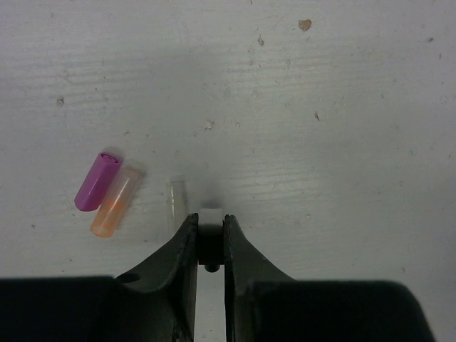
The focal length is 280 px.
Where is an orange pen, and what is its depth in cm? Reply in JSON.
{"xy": [119, 196], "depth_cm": 15.0}
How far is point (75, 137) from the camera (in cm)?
14.2
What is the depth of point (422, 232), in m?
0.186
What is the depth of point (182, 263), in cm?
8.4
